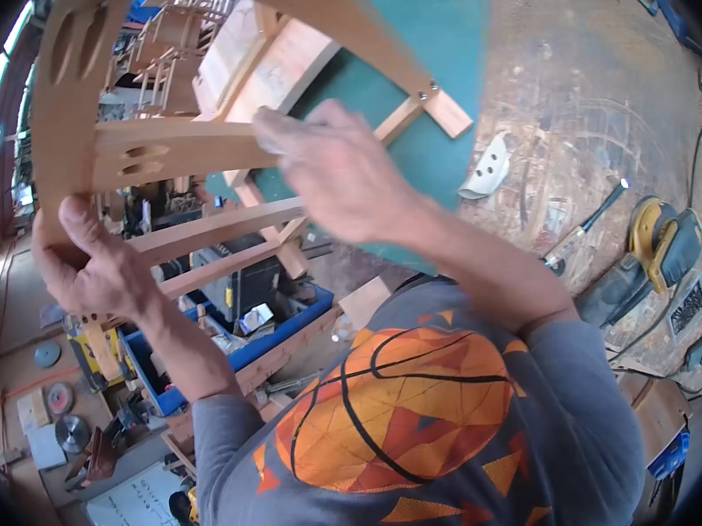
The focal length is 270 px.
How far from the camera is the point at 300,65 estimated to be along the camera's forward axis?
34.9cm

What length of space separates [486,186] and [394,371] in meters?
0.28

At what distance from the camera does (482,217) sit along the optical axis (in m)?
0.40

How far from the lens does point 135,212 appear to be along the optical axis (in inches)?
61.21

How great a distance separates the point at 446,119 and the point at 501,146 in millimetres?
103

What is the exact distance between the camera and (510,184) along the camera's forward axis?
0.36m

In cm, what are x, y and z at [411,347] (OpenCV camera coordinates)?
(7.0, 9.9, 29.9)

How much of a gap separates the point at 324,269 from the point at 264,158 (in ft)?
4.88

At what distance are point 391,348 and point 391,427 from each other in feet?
0.44

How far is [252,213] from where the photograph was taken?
0.35 m

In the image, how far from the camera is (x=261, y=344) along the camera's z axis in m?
1.15

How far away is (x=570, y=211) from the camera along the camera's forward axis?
320 mm

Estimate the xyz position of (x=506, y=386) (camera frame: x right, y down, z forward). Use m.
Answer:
(0.113, 0.090, 0.158)

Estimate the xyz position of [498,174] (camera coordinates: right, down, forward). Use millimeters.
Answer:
(223, -132, 349)

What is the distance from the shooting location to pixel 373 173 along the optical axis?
0.18m

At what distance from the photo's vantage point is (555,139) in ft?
0.99
